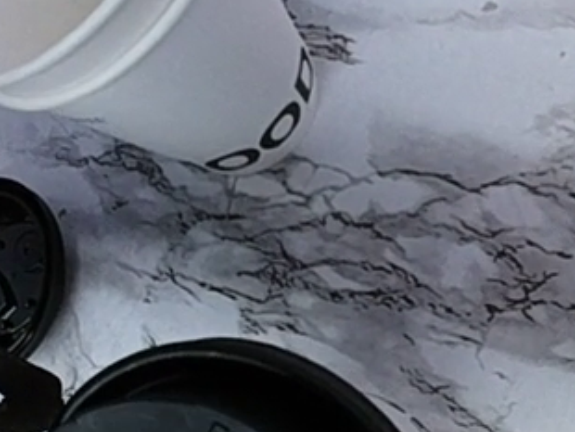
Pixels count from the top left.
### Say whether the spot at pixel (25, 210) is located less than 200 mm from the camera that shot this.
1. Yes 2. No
2. No

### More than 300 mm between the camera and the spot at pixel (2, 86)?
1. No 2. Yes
1. No

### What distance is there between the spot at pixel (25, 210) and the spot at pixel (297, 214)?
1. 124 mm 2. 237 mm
1. 124 mm

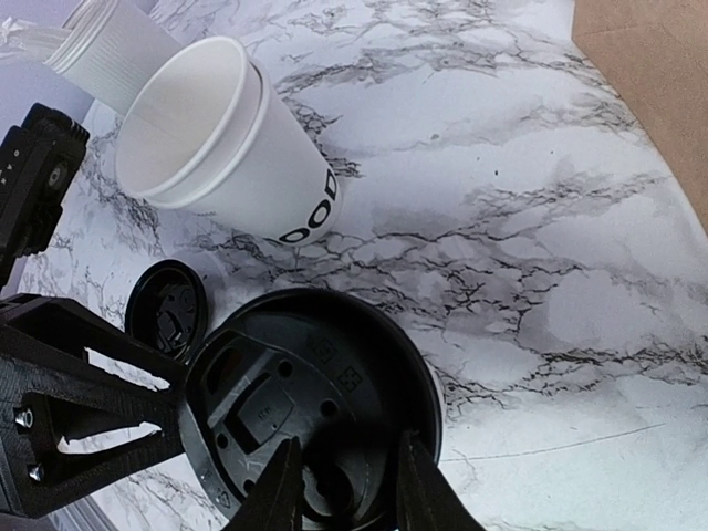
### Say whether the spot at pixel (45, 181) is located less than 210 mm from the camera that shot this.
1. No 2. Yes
2. Yes

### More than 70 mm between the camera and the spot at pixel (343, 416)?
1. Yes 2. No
1. Yes

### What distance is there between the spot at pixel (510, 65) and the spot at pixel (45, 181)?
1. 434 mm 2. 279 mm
2. 279 mm

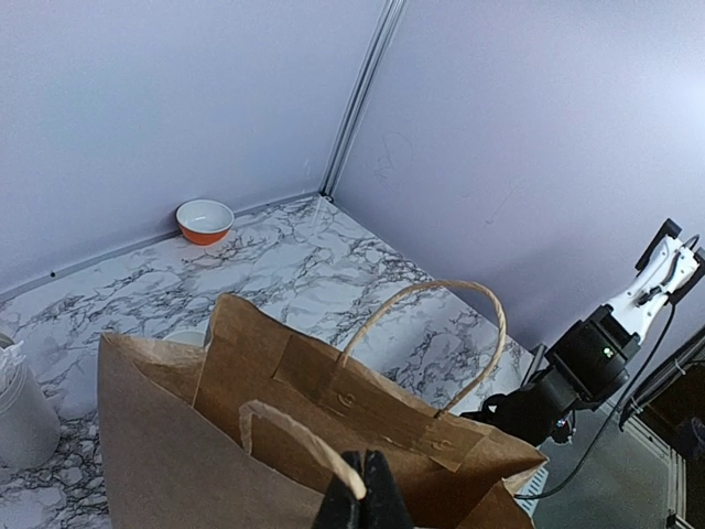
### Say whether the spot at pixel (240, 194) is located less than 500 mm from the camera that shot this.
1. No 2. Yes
1. No

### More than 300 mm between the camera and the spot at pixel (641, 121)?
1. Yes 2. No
1. Yes

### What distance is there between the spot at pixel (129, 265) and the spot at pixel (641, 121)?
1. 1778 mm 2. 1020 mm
2. 1020 mm

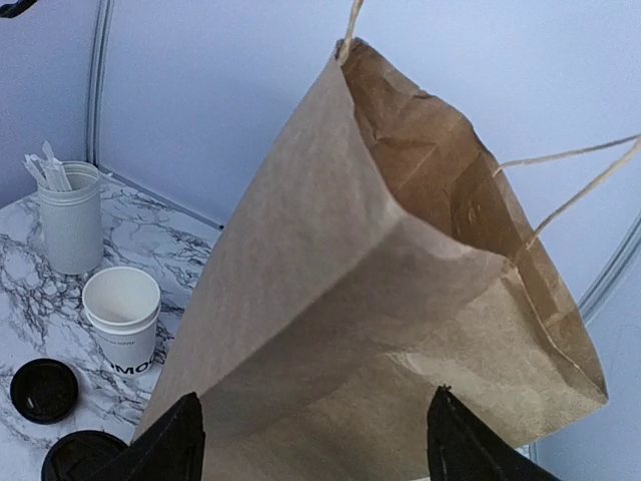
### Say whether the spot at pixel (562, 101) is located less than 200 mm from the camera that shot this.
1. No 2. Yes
1. No

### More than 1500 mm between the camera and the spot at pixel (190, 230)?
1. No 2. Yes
1. No

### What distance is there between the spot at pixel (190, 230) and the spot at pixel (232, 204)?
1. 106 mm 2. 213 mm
1. 106 mm

